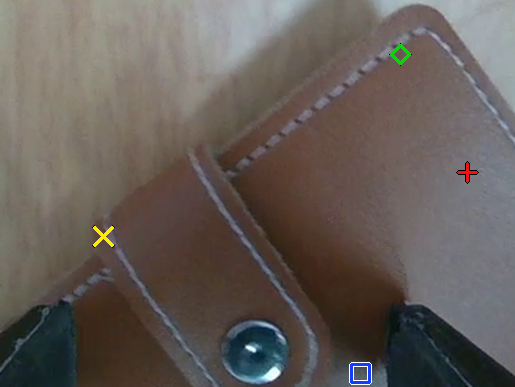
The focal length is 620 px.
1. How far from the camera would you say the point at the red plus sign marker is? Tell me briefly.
90 millimetres, roughly.
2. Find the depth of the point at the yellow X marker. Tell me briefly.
About 85 millimetres.
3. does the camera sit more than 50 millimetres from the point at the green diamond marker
Yes
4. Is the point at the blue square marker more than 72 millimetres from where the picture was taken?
Yes
